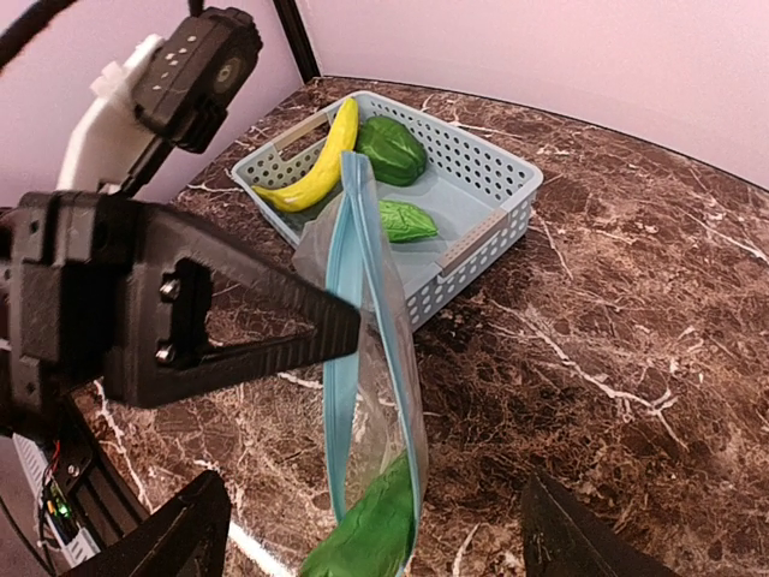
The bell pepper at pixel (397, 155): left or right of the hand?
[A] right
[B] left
A
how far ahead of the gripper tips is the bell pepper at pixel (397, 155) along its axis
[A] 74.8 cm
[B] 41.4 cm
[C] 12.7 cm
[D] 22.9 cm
B
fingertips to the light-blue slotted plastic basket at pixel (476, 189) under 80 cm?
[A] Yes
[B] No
A
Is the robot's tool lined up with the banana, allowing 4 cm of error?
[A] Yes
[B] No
B
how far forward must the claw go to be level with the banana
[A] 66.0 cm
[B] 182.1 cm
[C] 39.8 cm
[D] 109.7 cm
C
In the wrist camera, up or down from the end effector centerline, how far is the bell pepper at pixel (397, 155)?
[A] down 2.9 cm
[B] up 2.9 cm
B
